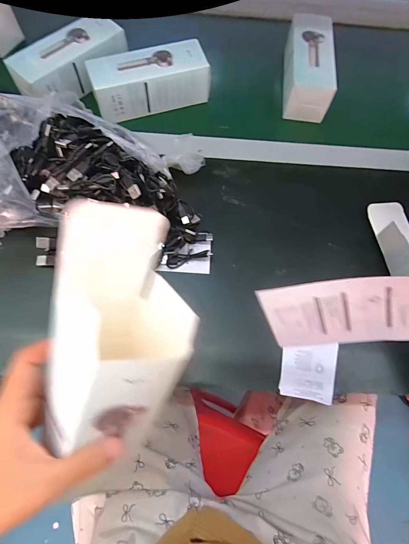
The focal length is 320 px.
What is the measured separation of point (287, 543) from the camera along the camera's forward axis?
385mm

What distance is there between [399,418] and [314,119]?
1046mm

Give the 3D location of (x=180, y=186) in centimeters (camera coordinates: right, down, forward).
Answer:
(-3.3, -11.6, 42.7)

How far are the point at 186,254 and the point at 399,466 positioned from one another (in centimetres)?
116.9

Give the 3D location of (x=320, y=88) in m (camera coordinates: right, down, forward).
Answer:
(0.159, -0.253, 0.435)

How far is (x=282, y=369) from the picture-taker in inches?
13.78

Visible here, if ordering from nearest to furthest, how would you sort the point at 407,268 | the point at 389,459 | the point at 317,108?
the point at 407,268, the point at 317,108, the point at 389,459

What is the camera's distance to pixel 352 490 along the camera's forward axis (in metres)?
0.44

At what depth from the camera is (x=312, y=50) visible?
0.46 m

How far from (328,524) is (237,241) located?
15.42 inches

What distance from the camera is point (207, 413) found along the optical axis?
0.67 metres

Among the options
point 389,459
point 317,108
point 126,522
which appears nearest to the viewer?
point 126,522

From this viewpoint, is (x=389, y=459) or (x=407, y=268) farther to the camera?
(x=389, y=459)

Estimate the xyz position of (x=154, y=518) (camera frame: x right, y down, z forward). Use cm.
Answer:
(-6.4, 31.2, 40.0)

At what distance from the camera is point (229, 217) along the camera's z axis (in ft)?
1.35

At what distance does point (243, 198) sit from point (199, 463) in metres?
0.42

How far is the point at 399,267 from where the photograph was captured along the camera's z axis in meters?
0.37

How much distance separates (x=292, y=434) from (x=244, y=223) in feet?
1.10

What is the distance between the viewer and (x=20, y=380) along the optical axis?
0.713ft

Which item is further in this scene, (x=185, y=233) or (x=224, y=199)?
(x=224, y=199)

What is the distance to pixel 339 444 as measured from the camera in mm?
452

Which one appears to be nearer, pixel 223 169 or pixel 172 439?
pixel 223 169

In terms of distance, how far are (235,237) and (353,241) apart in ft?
0.50
